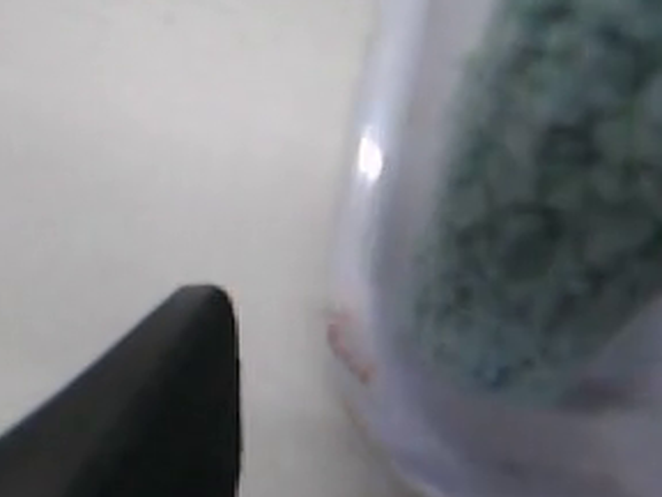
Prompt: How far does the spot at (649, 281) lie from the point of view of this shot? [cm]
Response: Roughly 9.8 centimeters

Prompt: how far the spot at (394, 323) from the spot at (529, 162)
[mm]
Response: Roughly 74 millimeters

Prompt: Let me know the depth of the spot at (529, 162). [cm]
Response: Roughly 9.2 centimeters

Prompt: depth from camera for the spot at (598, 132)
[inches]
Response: Roughly 3.2 inches

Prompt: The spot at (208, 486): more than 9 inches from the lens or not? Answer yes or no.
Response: No

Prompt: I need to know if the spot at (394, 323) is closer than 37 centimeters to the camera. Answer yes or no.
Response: Yes

